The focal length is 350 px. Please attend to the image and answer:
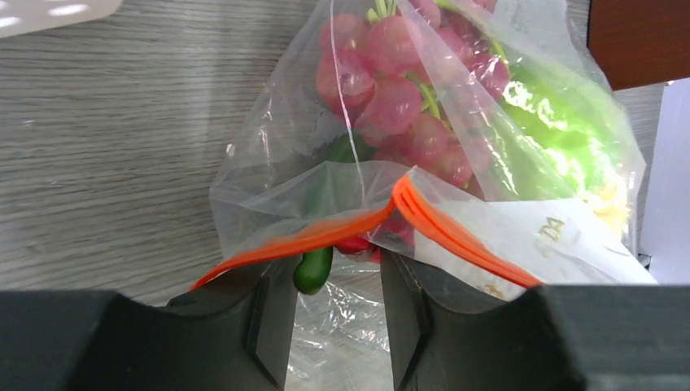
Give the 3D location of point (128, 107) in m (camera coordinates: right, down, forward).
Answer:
(-0.074, -0.031, 0.120)

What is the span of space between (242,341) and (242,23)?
11.9 centimetres

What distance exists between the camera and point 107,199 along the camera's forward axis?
0.120 meters

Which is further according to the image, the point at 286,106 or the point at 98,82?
the point at 286,106

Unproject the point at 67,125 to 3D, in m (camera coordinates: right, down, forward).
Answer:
(-0.089, -0.022, 0.111)

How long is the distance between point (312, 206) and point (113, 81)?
0.080 metres

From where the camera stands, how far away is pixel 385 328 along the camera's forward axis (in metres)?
0.209

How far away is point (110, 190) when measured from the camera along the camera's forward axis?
120 millimetres

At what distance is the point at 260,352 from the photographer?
7.9 cm

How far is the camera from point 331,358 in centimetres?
18.9

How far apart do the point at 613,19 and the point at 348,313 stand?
0.305 metres

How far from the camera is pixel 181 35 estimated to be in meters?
0.125

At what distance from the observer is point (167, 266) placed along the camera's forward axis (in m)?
0.135

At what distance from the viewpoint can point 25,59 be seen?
0.103m

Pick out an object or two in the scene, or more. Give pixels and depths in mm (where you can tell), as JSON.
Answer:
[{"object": "red chili", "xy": [355, 243]}, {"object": "green apple", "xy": [562, 130], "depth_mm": 142}]

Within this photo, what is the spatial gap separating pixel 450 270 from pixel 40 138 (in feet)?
0.437

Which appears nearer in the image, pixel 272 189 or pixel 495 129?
pixel 495 129

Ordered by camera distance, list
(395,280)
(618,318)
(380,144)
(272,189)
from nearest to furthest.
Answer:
(618,318) < (395,280) < (380,144) < (272,189)
